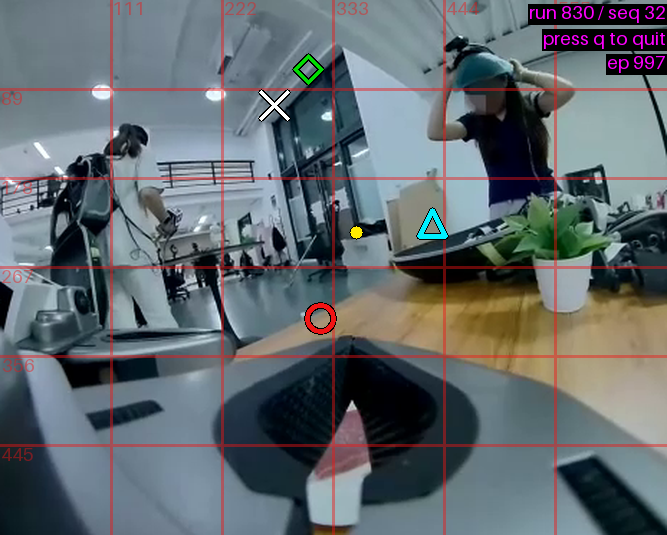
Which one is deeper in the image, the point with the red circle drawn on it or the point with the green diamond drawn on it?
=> point with the green diamond drawn on it
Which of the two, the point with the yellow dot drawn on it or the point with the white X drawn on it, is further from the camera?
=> point with the white X drawn on it
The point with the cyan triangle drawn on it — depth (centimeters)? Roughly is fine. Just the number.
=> 276
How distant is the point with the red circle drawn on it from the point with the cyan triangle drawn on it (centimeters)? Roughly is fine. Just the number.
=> 269
